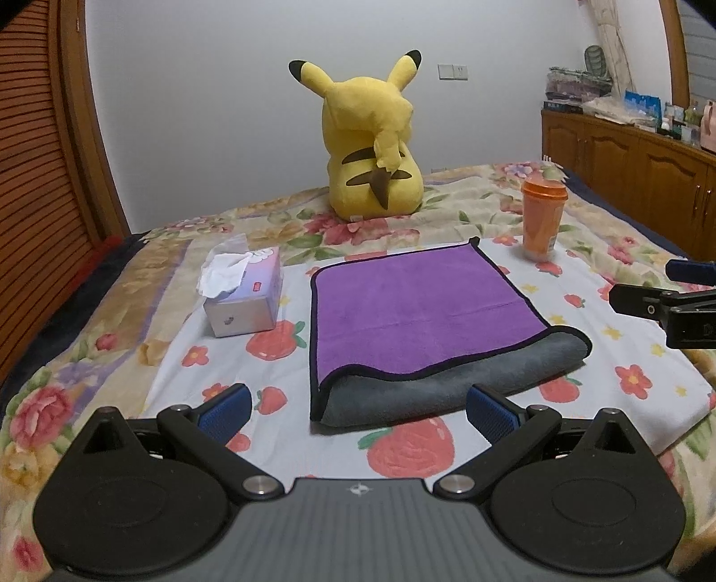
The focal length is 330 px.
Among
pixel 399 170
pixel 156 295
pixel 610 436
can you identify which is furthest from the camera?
pixel 399 170

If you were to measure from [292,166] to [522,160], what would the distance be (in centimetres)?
136.7

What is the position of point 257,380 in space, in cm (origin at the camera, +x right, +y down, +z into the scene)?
(-11.6, 8.0, 35.5)

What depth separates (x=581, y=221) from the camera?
2.244ft

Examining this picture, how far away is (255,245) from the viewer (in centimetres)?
74.9

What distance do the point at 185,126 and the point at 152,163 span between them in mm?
280

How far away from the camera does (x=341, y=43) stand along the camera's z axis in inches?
49.78

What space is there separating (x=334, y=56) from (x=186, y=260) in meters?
1.329

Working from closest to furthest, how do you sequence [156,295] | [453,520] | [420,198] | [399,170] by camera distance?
[453,520]
[156,295]
[399,170]
[420,198]

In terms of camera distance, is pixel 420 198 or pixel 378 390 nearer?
pixel 378 390

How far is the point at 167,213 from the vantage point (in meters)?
1.606

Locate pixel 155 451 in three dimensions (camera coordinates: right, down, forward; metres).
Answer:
(-0.065, 0.045, 0.083)

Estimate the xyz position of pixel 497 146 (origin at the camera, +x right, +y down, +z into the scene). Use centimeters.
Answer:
(79.9, -95.8, 166.7)

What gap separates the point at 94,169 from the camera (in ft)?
3.964

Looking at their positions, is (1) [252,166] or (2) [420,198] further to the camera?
(1) [252,166]

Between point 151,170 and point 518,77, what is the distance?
84.40 inches

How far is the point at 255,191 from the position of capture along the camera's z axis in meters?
1.638

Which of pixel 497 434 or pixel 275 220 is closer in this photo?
pixel 497 434

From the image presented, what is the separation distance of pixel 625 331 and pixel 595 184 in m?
1.467

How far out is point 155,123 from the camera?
130.9cm

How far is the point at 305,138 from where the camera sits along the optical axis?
4.999 ft

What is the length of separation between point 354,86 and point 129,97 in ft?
4.931

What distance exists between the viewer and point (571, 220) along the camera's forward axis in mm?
681
